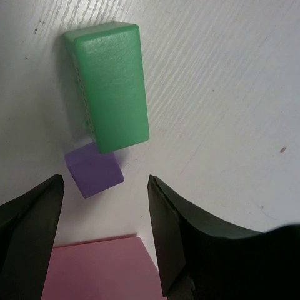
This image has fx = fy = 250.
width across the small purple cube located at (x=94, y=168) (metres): 0.029
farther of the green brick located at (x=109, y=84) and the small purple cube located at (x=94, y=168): small purple cube
